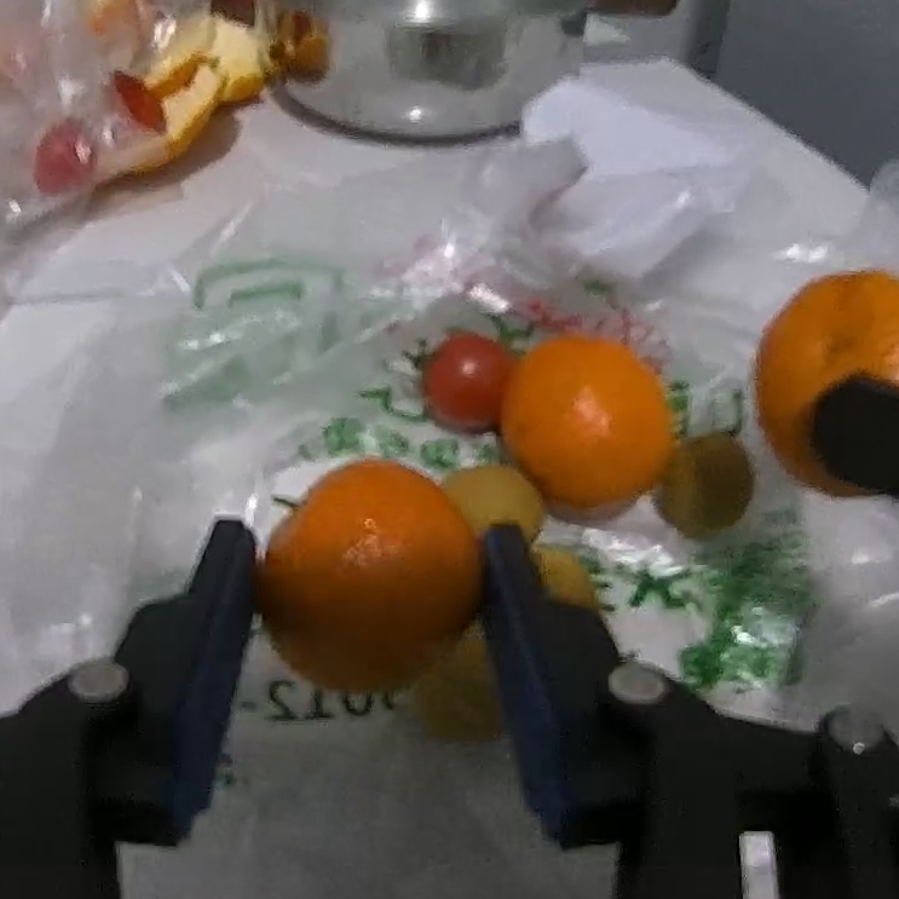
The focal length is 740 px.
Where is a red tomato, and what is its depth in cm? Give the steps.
Location: (468, 375)
Edge pixels: (451, 428), (476, 334)
Span in the image = sqrt((476 - 451)^2 + (428 - 334)^2) = 97 px
Actual span: about 2.5 cm
Depth = focal length * actual span / span in the image = 740 * 2.5 / 97 = 19.1 cm
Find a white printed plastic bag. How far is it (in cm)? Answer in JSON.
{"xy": [317, 847], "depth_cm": 12.8}
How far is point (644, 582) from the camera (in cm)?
16.9
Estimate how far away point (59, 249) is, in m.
0.27
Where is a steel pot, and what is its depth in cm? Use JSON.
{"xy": [430, 26], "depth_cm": 27.4}
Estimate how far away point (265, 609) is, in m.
0.11
